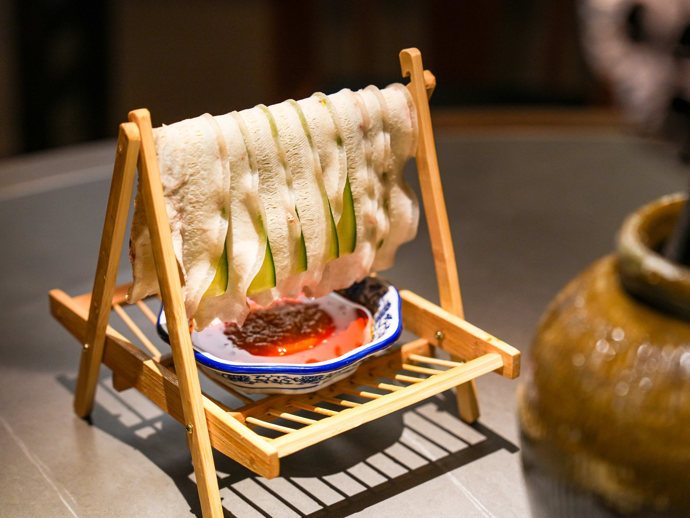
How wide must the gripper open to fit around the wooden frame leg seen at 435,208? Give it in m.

0.011 m

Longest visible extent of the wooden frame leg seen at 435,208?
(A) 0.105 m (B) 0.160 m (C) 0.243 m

C

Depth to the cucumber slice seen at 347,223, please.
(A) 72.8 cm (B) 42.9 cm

A

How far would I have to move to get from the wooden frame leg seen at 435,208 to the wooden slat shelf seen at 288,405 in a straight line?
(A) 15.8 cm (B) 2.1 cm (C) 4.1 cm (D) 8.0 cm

A

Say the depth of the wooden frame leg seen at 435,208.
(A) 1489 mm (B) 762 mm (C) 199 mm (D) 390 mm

B

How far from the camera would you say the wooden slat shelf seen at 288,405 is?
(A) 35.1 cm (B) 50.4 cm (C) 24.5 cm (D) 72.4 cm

D

